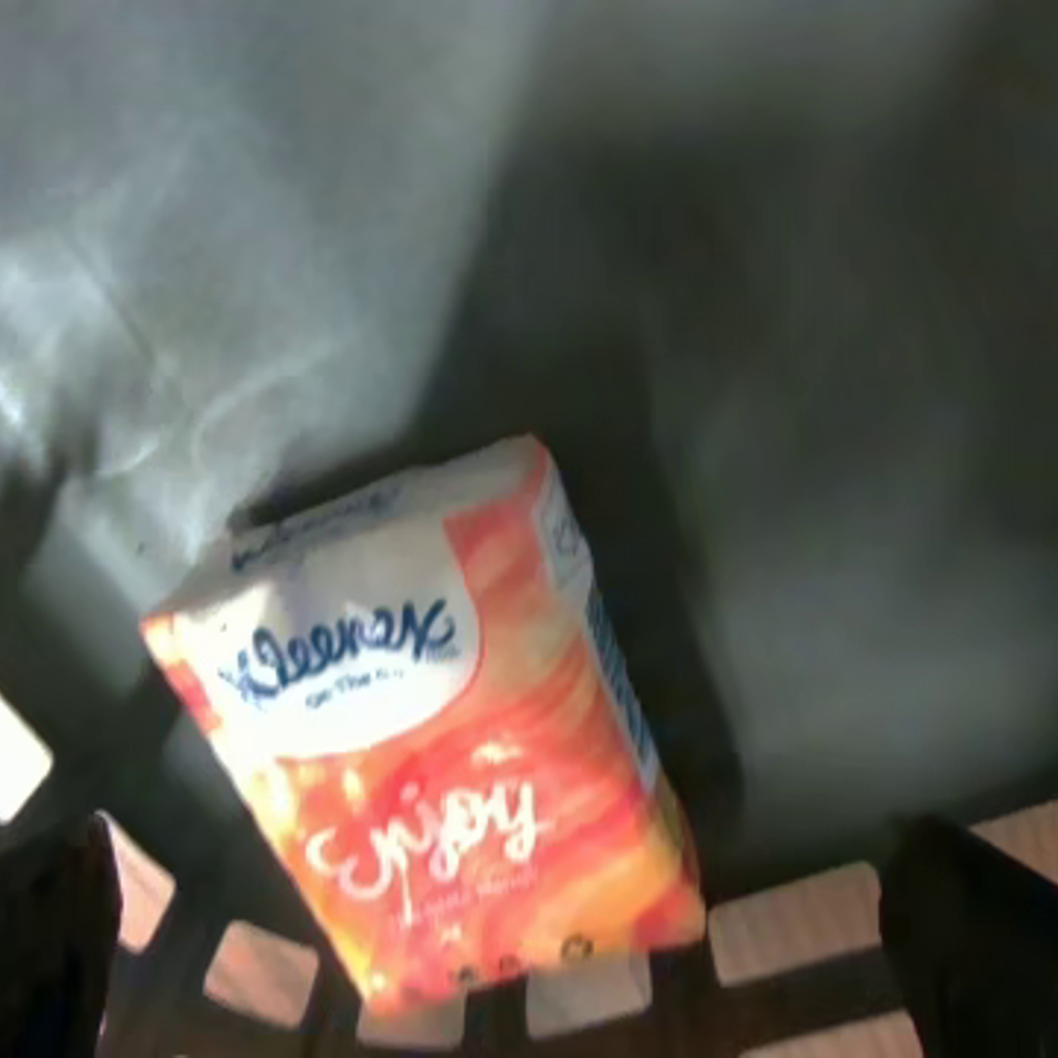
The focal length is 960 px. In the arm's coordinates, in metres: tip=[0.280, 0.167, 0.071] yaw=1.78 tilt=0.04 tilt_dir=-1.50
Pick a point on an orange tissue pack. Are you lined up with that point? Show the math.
Orange tissue pack: at (386, 650)
Spot straight below the gripper: (492, 723)
Error right in the image ≈ -0.013 m
Error up in the image ≈ 0.010 m
Image right, in the arm's axes = (cos(yaw), sin(yaw)) = (cos(1.78), sin(1.78)) = (-0.208, 0.978)
Image up, in the arm's axes = (-sin(yaw), cos(yaw)) = (-0.978, -0.208)
Move = error right × image right + error up × image up = -0.013 × (-0.208, 0.978) + 0.010 × (-0.978, -0.208) = (-0.007, -0.015) m
Target = tip + move = (0.280, 0.167) + (-0.007, -0.015) = (0.273, 0.152) m
Distance to move = √((-0.007)² + (-0.015)²) = 0.017 m
Lined up (within 0.02 m)? 0.017 < 0.02, so yes
